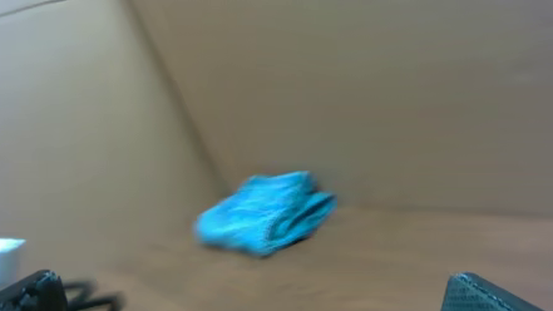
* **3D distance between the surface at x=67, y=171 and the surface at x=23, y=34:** 0.333 m.
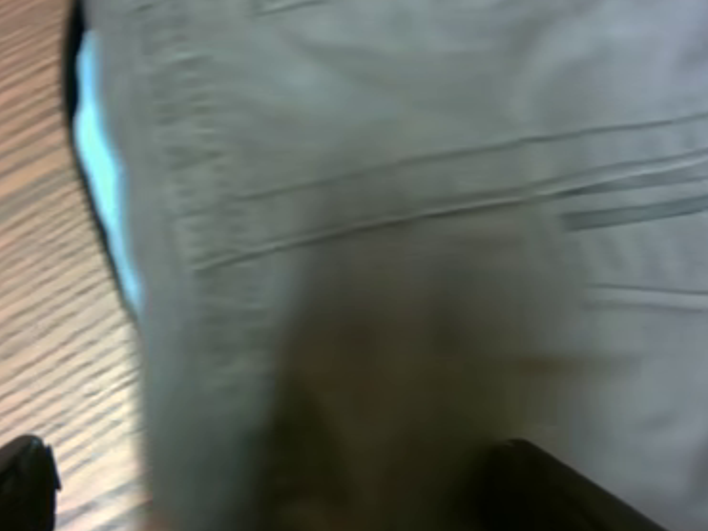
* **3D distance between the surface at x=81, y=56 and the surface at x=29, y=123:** 0.026 m.
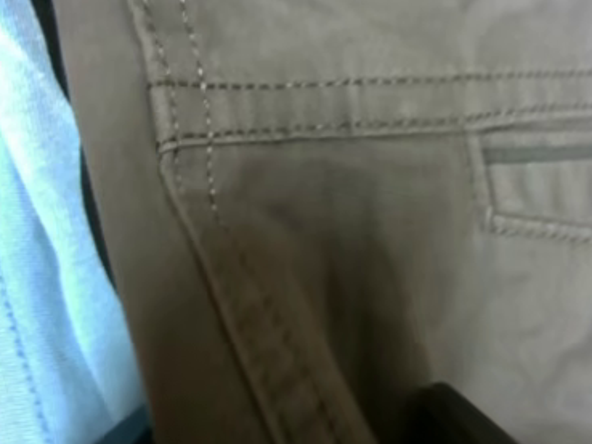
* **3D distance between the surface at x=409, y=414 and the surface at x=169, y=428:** 0.051 m.
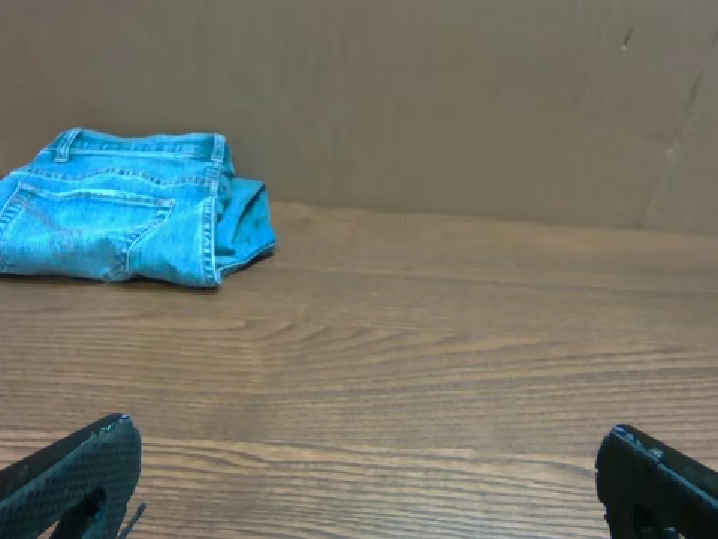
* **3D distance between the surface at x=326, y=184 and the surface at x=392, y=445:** 0.377 m.
